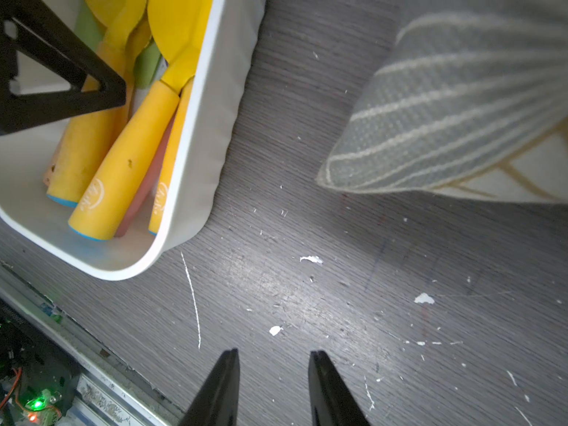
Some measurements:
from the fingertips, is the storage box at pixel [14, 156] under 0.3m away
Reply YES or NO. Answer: YES.
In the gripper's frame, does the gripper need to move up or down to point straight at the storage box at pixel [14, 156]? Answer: Up.
